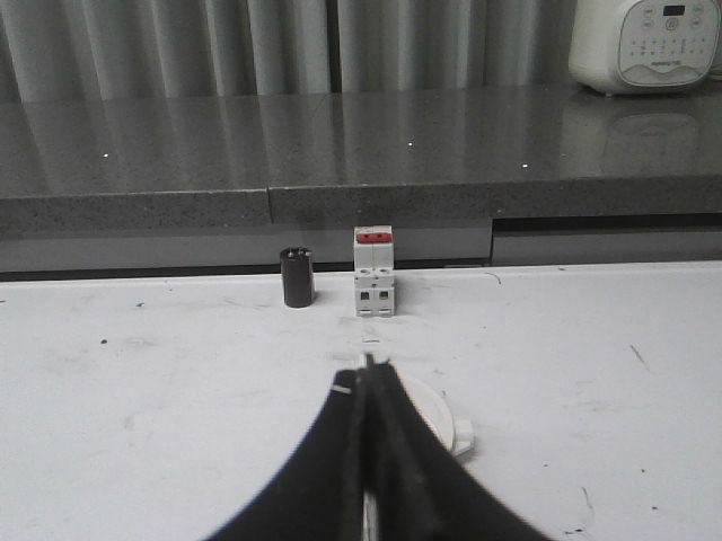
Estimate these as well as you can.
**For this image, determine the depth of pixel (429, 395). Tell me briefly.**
Approximately 0.380 m.

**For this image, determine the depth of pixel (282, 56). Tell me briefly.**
Approximately 1.128 m.

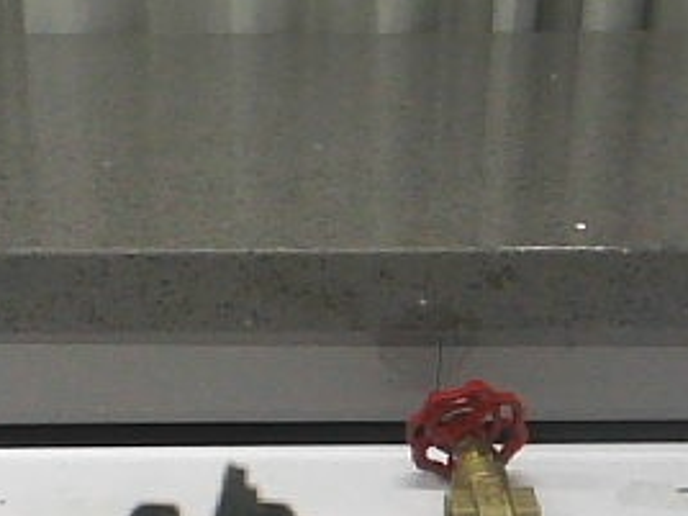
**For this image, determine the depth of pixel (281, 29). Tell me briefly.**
Approximately 1.176 m.

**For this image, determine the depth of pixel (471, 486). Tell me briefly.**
Approximately 0.501 m.

